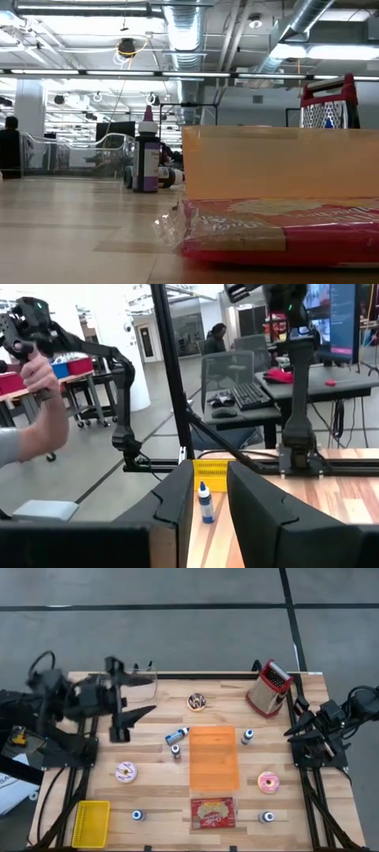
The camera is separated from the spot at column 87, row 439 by 3.94 m.
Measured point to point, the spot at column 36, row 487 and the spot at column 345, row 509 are 2.99 m apart.
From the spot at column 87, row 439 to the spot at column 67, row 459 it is 0.64 m.
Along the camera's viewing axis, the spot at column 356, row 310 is 0.86 m out.
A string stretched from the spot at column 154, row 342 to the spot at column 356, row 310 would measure 4.67 m.
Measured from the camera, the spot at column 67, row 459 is 3.34 m away.
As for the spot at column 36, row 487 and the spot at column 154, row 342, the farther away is the spot at column 154, row 342.
